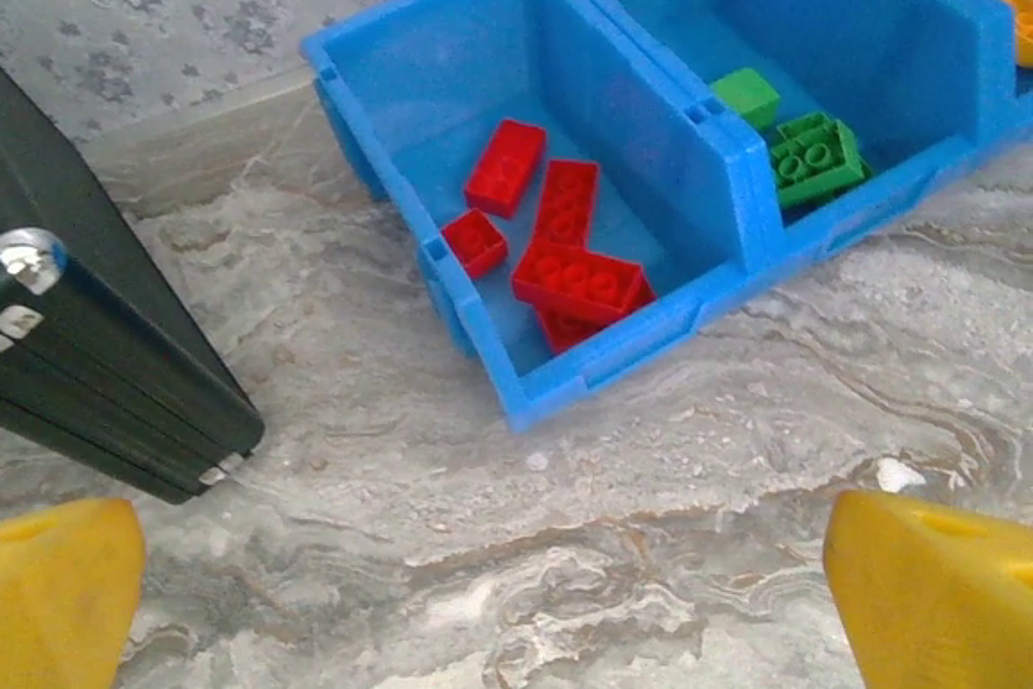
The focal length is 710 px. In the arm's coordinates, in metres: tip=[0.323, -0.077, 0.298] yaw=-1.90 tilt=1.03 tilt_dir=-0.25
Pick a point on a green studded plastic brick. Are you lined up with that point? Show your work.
Green studded plastic brick: at (740, 90)
Spot straight below the gripper: (557, 670)
Offset right in the image ≈ 0.137 m
Offset up in the image ≈ 0.314 m
Image right, in the arm's axes = (cos(yaw), sin(yaw)) = (cos(-1.90), sin(-1.90)) = (-0.323, -0.946)
Image up, in the arm's axes = (-sin(yaw), cos(yaw)) = (0.946, -0.323)
Move = offset right × image right + offset up × image up = 0.137 × (-0.323, -0.946) + 0.314 × (0.946, -0.323) = (0.253, -0.231) m
Goal = tip + move = (0.323, -0.077) + (0.253, -0.231) = (0.576, -0.308) m
Distance to move = √(0.253² + (-0.231)²) = 0.343 m
Lined up (within 0.02 m)? 0.343 ≥ 0.02, so no
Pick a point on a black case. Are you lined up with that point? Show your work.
Black case: at (36, 319)
Spot straight below the gripper: (557, 670)
Offset right in the image ≈ -0.158 m
Offset up in the image ≈ 0.091 m
Image right, in the arm's axes = (cos(yaw), sin(yaw)) = (cos(-1.90), sin(-1.90)) = (-0.323, -0.946)
Image up, in the arm's axes = (-sin(yaw), cos(yaw)) = (0.946, -0.323)
Move = offset right × image right + offset up × image up = -0.158 × (-0.323, -0.946) + 0.091 × (0.946, -0.323) = (0.137, 0.120) m
Goal = tip + move = (0.323, -0.077) + (0.137, 0.120) = (0.460, 0.043) m
Distance to move = √(0.137² + 0.120²) = 0.182 m
Lined up (within 0.02 m)? 0.182 ≥ 0.02, so no
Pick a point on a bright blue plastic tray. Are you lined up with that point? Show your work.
Bright blue plastic tray: at (593, 29)
Spot straight below the gripper: (557, 670)
Offset right in the image ≈ 0.044 m
Offset up in the image ≈ 0.296 m
Image right, in the arm's axes = (cos(yaw), sin(yaw)) = (cos(-1.90), sin(-1.90)) = (-0.323, -0.946)
Image up, in the arm's axes = (-sin(yaw), cos(yaw)) = (0.946, -0.323)
Move = offset right × image right + offset up × image up = 0.044 × (-0.323, -0.946) + 0.296 × (0.946, -0.323) = (0.266, -0.137) m
Goal = tip + move = (0.323, -0.077) + (0.266, -0.137) = (0.589, -0.214) m
Distance to move = √(0.266² + (-0.137)²) = 0.299 m
Lined up (within 0.02 m)? 0.299 ≥ 0.02, so no
